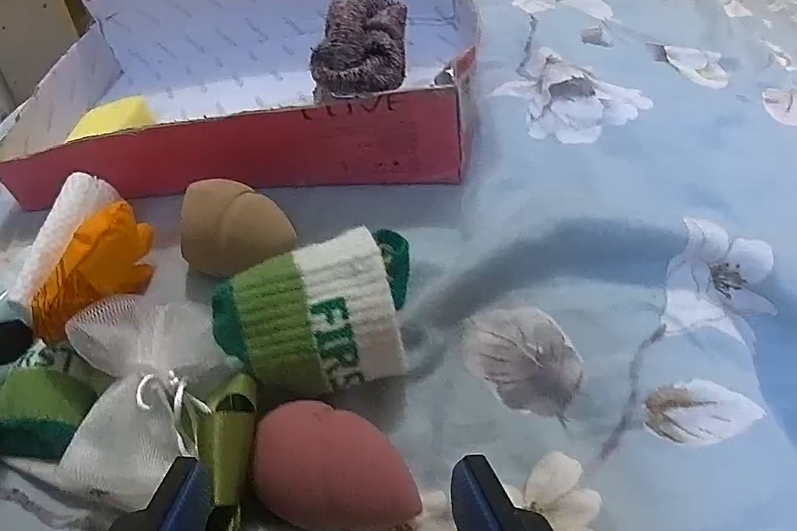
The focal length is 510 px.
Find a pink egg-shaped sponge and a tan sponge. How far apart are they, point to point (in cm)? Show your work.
Pink egg-shaped sponge: pixel (331, 473), depth ≈ 13.3 cm
Tan sponge: pixel (233, 226), depth ≈ 19.2 cm
Offset across the image ≈ 8.9 cm
Depth offset = 19.2 - 13.3 = 5.9 cm
Distance = √(offset across the image² + depth offset²) = √(8.9² + 5.9²) = 10.7 cm
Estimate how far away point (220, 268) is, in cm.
20.0
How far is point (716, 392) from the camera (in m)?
0.142
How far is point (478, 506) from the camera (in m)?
0.094
